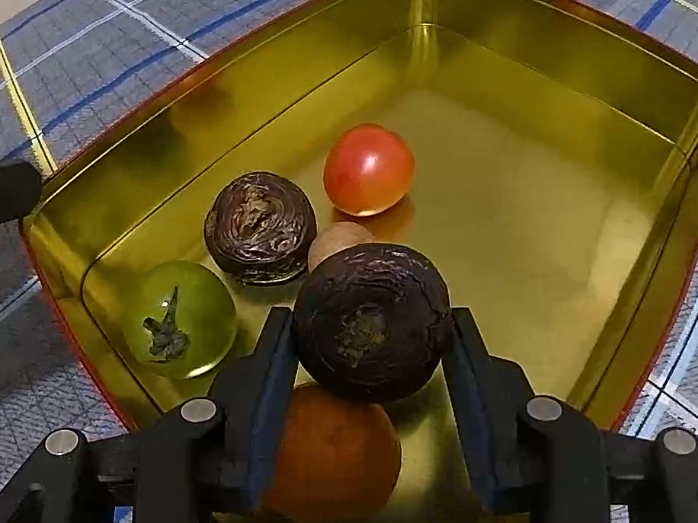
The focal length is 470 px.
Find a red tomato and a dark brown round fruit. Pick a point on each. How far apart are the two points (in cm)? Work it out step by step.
Red tomato: at (369, 166), depth ~ 16.1 cm
Dark brown round fruit: at (373, 310), depth ~ 10.4 cm
Offset in the image plane ~ 3.6 cm
Depth offset = 16.1 - 10.4 = 5.7 cm
Distance = sqrt(offset in the image plane**2 + depth offset**2) = sqrt(3.6**2 + 5.7**2) = 6.7 cm
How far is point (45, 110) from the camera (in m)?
0.239
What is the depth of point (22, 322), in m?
0.152
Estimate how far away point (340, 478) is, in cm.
9.5
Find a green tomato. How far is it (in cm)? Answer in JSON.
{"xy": [182, 314], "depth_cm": 12.0}
